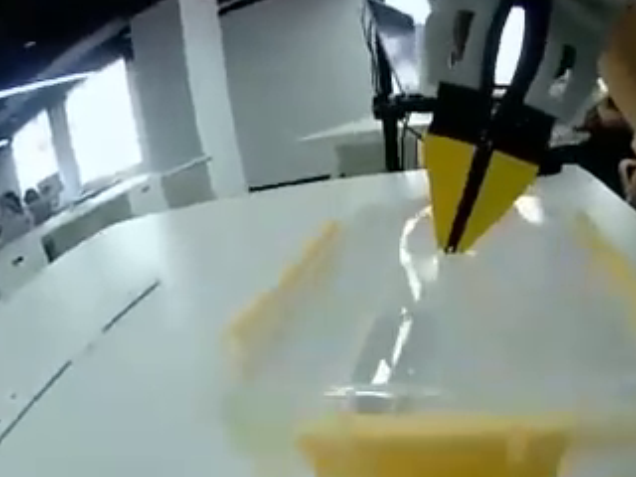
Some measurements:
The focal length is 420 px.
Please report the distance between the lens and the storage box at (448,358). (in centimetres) 23 centimetres
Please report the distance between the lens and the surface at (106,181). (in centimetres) 515 centimetres
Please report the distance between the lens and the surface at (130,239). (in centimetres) 83 centimetres
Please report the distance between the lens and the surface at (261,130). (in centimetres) 498 centimetres
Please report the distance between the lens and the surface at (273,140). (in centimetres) 497 centimetres
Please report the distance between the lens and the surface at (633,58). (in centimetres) 20 centimetres
